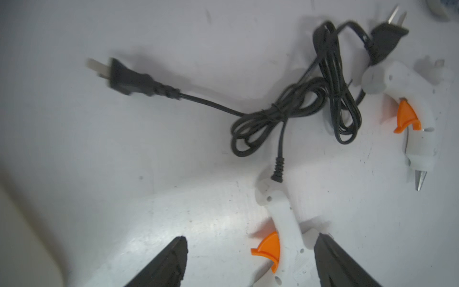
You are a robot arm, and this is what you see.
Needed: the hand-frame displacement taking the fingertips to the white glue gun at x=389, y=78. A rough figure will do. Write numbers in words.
fourteen centimetres to the right, seven centimetres up, ten centimetres forward

